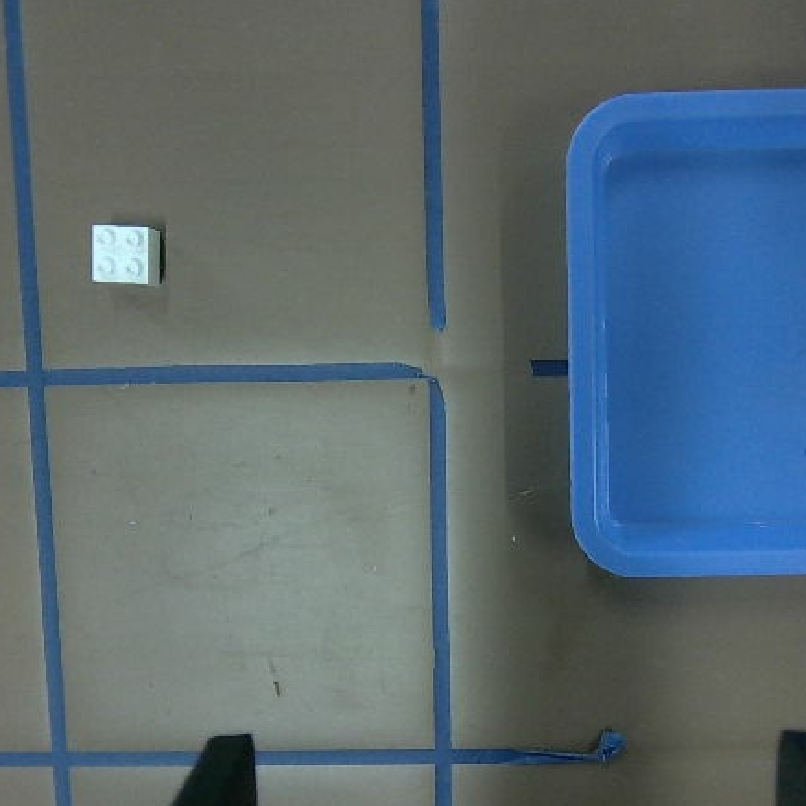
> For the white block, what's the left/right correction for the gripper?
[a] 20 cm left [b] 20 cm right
a
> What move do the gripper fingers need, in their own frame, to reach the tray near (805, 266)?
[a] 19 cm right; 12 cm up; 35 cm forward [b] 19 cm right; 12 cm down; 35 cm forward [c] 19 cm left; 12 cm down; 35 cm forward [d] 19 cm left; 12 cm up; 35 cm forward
a
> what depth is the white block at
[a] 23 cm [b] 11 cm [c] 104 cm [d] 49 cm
d
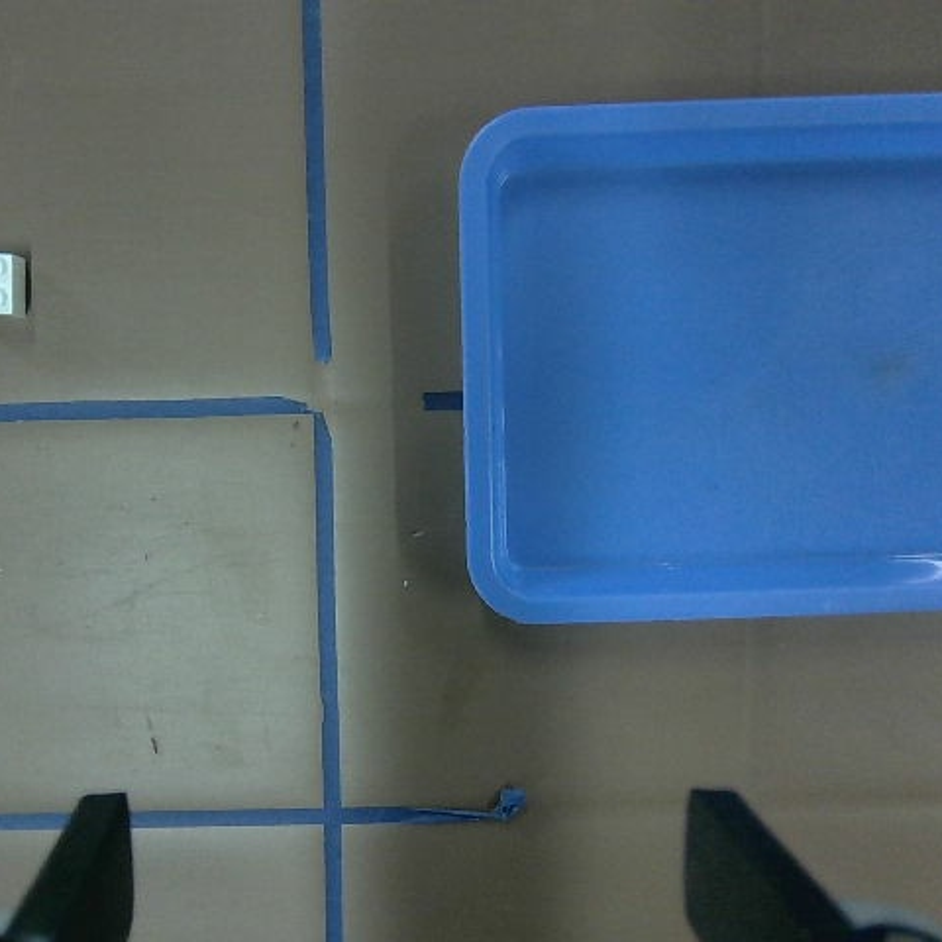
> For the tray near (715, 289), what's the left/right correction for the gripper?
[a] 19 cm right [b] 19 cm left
a
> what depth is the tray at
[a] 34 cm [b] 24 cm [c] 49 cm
c
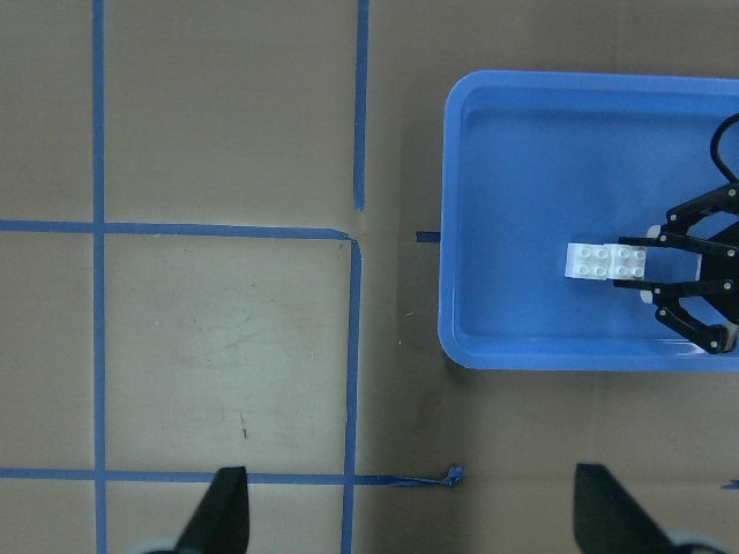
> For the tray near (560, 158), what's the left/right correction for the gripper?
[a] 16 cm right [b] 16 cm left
a
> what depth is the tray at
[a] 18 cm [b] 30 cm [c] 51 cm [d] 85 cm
c
